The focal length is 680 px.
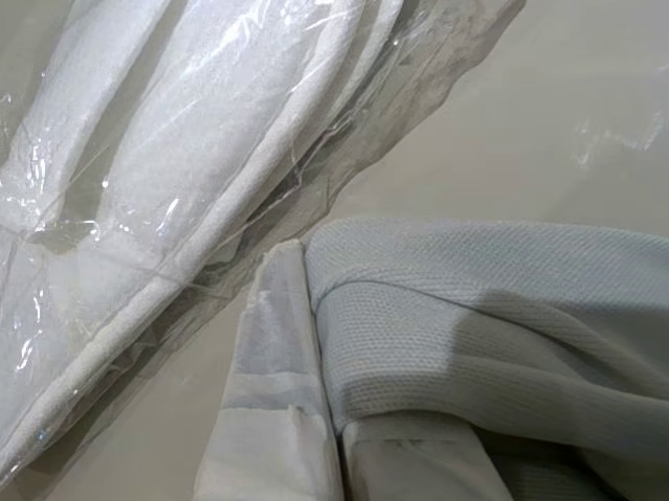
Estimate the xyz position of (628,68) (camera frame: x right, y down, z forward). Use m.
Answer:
(0.089, -0.055, 0.225)

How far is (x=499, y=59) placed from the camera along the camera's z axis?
0.24 meters

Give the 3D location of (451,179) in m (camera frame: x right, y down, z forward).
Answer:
(0.040, -0.024, 0.244)

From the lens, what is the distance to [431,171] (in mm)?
248

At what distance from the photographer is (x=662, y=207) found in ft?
0.70

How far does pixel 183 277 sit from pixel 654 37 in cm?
17.7

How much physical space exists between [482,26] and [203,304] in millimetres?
148

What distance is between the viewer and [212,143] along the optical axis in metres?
0.26

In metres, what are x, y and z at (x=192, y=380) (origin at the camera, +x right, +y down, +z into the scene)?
(-0.060, 0.055, 0.281)

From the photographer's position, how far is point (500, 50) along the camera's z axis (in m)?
0.24

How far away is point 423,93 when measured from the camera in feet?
0.83

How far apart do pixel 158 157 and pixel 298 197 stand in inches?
2.30

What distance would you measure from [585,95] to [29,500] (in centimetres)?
29.7

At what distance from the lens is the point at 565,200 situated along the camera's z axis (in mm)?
226

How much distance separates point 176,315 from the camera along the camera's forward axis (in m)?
0.29

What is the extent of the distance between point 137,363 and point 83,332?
0.04 meters

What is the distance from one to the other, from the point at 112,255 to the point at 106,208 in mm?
21

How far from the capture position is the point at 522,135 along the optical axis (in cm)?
23.6
